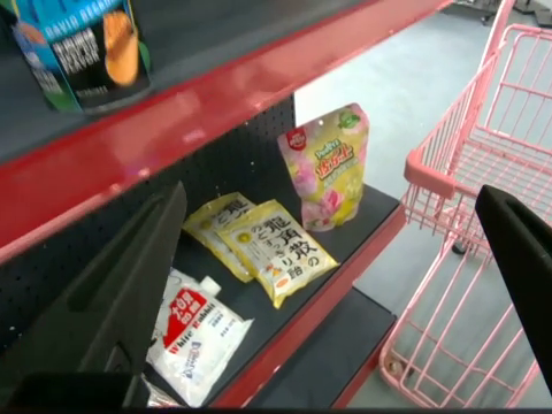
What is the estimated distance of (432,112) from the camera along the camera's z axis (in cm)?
186.1

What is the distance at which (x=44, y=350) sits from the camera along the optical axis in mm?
75

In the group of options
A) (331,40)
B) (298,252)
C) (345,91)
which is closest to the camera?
(331,40)

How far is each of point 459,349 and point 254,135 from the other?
789mm

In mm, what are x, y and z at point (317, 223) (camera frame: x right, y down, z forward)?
(78, 31, 678)

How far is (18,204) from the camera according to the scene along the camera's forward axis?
0.207 metres

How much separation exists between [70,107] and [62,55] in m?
0.032

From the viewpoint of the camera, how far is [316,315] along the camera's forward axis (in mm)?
603

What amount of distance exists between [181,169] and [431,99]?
66.54 inches

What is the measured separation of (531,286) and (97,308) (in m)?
0.106

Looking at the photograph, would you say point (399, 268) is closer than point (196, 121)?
No

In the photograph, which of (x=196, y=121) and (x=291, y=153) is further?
(x=291, y=153)

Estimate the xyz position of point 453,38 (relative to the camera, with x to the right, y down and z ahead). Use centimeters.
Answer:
(120.7, -114.0, 247.7)

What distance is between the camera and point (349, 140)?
632 mm

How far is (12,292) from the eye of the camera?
0.554 metres

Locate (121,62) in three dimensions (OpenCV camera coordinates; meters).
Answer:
(-0.085, -0.080, 0.220)

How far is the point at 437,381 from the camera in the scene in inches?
36.24

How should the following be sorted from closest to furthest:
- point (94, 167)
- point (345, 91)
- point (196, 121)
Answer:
point (94, 167) → point (196, 121) → point (345, 91)

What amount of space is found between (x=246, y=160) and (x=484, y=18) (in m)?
2.813

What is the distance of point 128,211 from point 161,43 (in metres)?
0.401

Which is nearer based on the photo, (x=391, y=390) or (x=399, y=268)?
(x=391, y=390)

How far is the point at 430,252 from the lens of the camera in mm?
1217

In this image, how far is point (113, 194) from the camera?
0.235 metres
